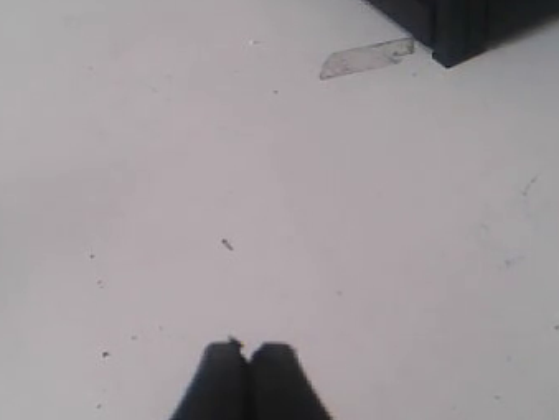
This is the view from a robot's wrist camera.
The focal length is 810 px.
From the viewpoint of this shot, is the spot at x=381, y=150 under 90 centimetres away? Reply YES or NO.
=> YES
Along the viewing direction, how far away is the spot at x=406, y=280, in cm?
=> 32.8 centimetres
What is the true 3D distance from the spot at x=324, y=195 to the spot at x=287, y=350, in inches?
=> 3.5 inches
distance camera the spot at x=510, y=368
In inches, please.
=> 11.5 inches
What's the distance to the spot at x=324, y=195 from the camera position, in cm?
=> 37.3 centimetres
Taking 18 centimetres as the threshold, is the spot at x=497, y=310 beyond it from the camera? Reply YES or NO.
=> YES
